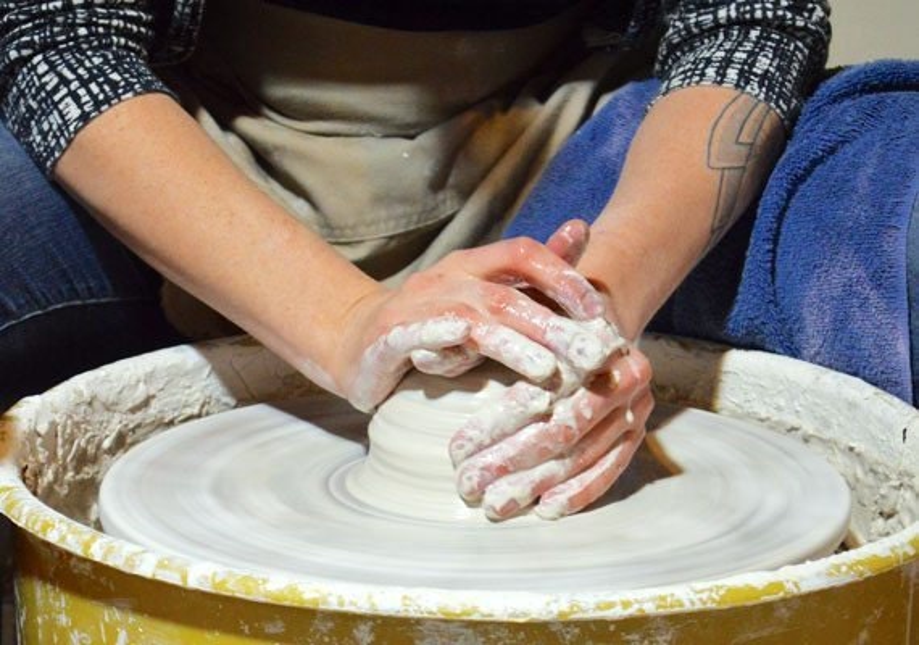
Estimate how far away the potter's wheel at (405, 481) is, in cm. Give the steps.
Endpoints: (98, 486), (848, 486)
Actual span ≈ 32.7 cm
Span in the image = 848 - 98 = 750 px
Focal length ≈ 2980 px
Distance from the camera = focal length * actual span / span in the image = 2980 * 32.7 / 750 = 129.9 cm
